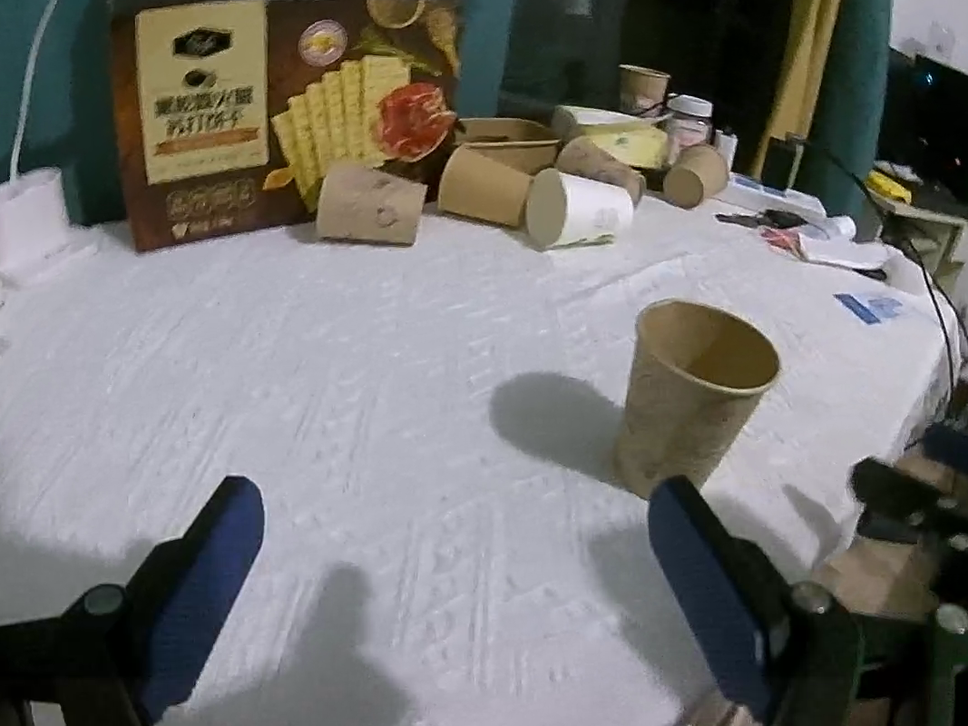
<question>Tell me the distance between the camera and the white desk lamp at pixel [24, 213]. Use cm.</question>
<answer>38.6 cm</answer>
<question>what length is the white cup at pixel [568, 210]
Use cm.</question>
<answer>10.0 cm</answer>
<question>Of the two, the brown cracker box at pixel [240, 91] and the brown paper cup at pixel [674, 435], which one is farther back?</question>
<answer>the brown cracker box</answer>
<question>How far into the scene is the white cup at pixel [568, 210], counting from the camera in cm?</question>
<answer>47.6 cm</answer>
